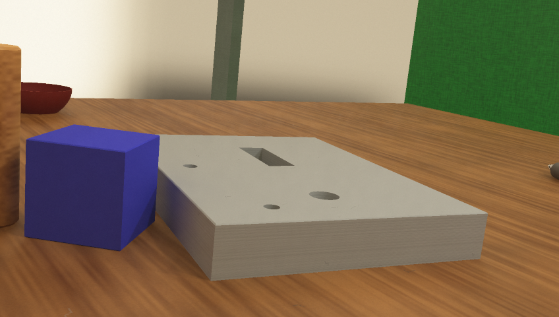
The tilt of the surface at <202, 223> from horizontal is 90°.
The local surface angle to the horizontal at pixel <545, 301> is 0°.
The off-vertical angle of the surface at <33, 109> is 40°.
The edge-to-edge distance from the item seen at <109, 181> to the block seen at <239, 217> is 0.5 centimetres.
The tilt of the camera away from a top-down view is 78°.
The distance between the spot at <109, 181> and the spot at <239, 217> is 5.8 centimetres.
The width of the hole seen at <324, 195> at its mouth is 1.5 centimetres.
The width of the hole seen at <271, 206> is 0.7 centimetres.
